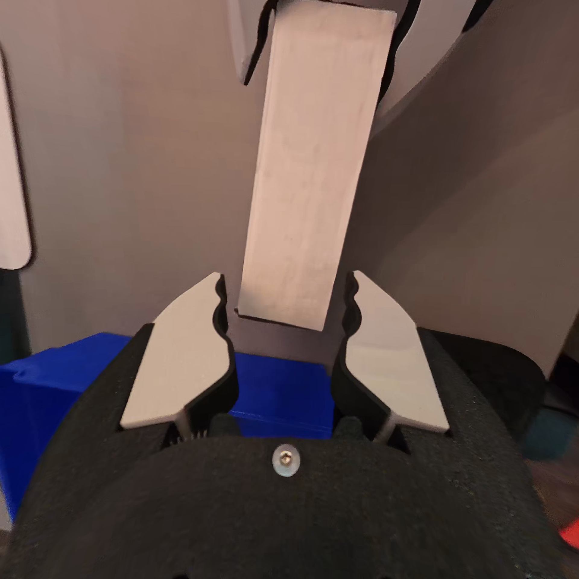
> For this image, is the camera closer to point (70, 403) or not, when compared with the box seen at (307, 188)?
nope
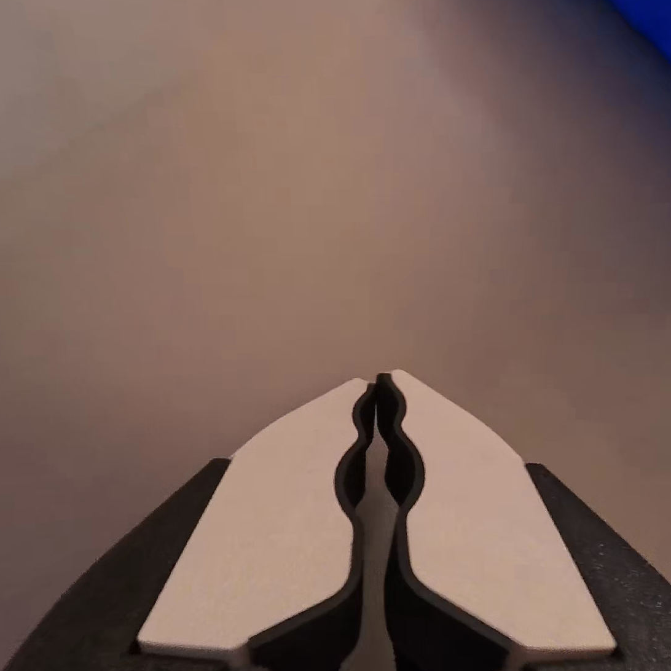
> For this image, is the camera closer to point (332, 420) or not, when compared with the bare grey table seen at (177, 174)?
yep
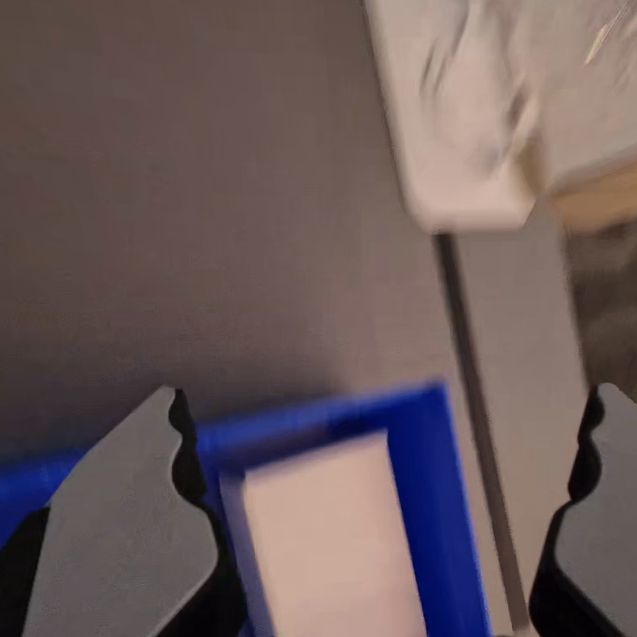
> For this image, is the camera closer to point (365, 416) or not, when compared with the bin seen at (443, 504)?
nope
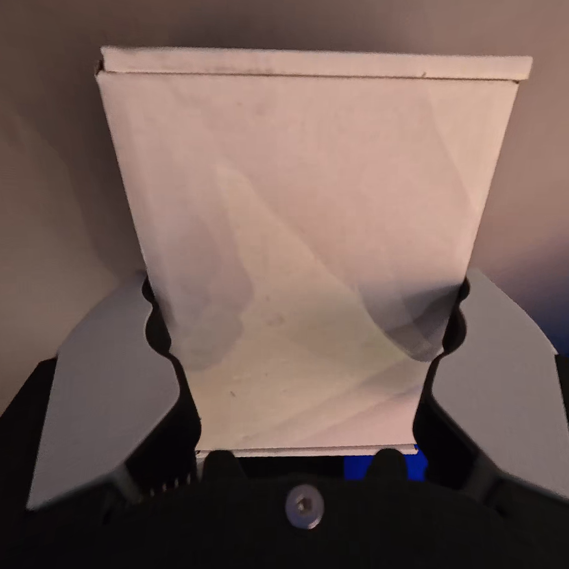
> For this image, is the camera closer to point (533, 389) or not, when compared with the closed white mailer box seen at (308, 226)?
yep
